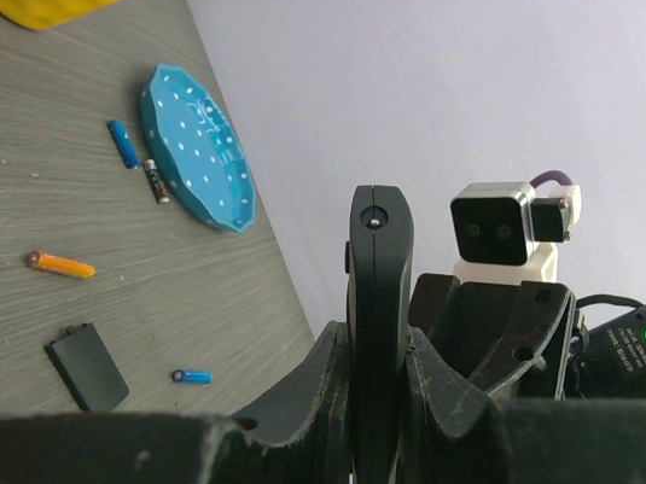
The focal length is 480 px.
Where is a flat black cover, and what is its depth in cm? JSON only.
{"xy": [87, 367], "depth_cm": 29.9}
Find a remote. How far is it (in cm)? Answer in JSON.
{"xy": [378, 263], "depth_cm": 9.4}
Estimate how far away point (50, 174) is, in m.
0.327
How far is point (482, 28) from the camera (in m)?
0.706
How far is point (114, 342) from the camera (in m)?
0.334
